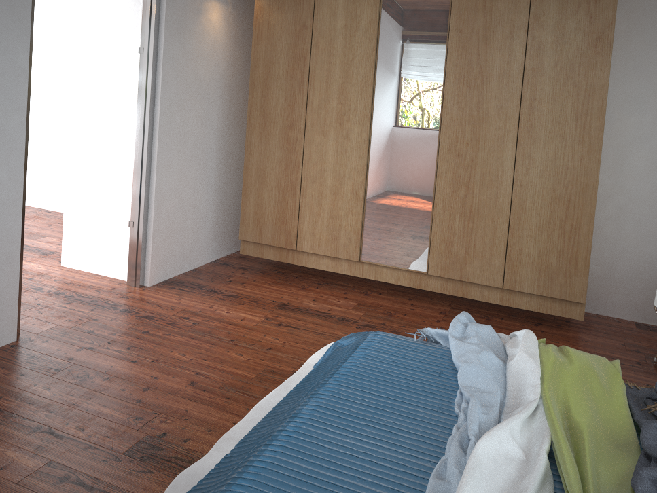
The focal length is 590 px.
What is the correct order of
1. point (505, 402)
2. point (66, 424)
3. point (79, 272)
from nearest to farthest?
point (505, 402) → point (66, 424) → point (79, 272)

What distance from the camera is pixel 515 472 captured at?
162 centimetres

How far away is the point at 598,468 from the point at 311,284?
258 centimetres

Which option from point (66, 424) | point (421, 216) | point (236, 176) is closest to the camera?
point (66, 424)

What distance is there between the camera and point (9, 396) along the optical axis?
2436mm

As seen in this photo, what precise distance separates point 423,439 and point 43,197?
4871mm

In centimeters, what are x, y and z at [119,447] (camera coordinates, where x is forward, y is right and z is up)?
(219, -71, -67)

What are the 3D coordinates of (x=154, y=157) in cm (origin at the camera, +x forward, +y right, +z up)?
(357, -106, 54)

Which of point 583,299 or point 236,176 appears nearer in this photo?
point 583,299

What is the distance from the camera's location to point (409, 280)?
376cm

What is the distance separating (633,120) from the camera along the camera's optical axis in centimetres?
359

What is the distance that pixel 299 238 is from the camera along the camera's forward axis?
3954 millimetres

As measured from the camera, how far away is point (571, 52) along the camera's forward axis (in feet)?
10.2

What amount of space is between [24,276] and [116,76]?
136 cm

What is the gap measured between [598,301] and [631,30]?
1.71 meters

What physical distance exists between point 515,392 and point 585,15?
211 cm

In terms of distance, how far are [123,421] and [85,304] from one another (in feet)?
4.12

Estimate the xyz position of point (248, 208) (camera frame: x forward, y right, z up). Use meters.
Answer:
(4.06, -0.55, 0.26)

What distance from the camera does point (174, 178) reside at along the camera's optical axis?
3771mm

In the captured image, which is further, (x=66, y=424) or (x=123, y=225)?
(x=123, y=225)

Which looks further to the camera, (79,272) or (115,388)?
(79,272)

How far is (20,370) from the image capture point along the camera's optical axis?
2638 mm

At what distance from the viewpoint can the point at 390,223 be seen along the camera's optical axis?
371 cm
